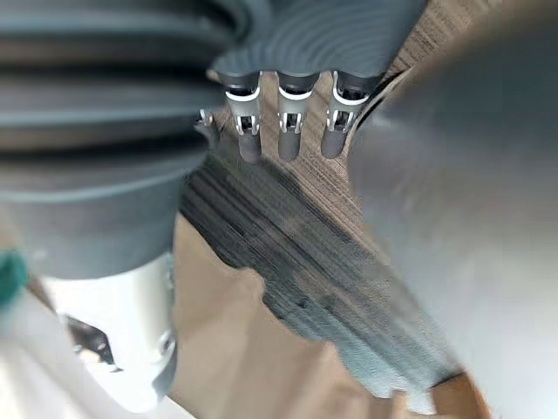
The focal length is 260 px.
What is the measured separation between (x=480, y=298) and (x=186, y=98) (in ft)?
0.333

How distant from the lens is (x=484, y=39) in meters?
0.093

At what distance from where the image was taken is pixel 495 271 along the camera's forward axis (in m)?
0.077

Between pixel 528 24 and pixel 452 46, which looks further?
pixel 452 46

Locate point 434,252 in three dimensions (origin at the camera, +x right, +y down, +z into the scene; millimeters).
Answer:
(64, 13, 104)

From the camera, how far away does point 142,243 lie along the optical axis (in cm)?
6.4

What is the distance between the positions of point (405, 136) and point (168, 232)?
111 mm

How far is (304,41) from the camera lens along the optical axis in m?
0.067

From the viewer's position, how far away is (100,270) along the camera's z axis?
62mm

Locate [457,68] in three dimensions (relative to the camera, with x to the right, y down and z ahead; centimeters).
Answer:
(7.0, -5.7, 10.0)

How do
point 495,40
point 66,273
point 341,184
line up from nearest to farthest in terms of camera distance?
1. point 66,273
2. point 495,40
3. point 341,184

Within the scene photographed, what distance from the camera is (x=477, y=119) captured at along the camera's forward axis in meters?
0.086

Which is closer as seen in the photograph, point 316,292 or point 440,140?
point 440,140

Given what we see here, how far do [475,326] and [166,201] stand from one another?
4.05 inches

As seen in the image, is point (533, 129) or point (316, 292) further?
point (316, 292)

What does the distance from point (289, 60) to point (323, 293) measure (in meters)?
0.817

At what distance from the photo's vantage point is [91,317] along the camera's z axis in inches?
2.62

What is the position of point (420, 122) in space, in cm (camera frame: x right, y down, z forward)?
(6.3, -4.1, 11.2)

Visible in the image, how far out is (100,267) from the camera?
62 millimetres

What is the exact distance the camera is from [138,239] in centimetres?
6.3

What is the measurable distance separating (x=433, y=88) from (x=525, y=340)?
95 mm

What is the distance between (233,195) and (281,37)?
677 mm

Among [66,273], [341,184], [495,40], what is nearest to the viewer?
[66,273]
